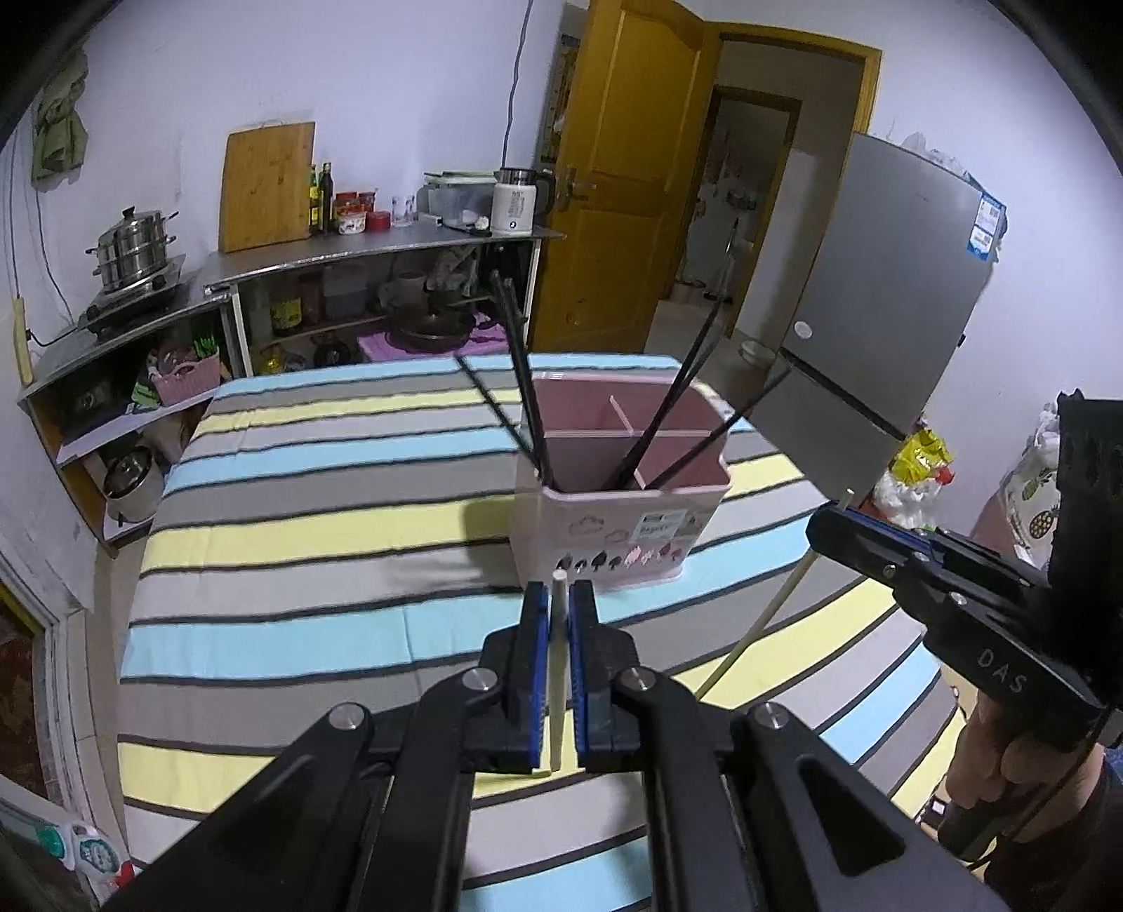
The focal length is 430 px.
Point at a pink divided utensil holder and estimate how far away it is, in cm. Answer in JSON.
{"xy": [633, 537], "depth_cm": 30.8}
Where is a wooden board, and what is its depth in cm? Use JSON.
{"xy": [267, 169], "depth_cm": 87.9}
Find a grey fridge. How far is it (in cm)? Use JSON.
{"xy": [867, 387], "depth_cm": 97.3}
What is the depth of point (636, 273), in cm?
189.4
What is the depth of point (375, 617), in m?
0.288
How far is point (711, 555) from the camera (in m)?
0.386
